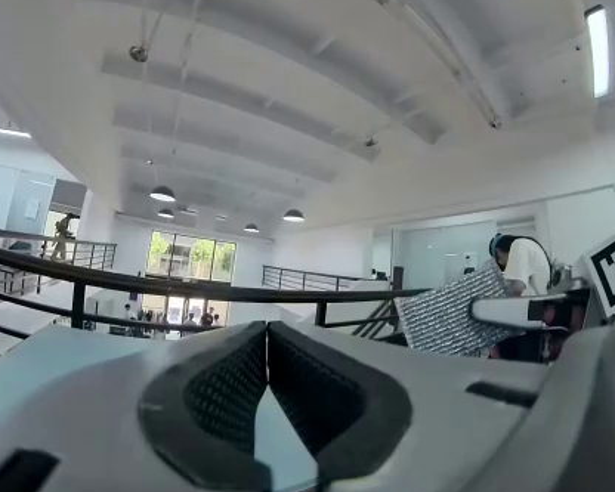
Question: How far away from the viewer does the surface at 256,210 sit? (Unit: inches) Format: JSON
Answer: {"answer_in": 290.0}

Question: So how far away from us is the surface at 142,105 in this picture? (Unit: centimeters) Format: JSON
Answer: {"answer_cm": 297.2}

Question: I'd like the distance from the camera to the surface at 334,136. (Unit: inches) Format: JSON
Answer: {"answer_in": 169.5}

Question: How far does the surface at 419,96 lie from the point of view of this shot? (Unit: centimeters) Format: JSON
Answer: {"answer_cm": 301.1}

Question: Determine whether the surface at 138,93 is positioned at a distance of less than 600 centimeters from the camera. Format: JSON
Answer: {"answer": true}

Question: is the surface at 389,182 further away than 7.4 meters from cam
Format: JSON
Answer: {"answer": false}

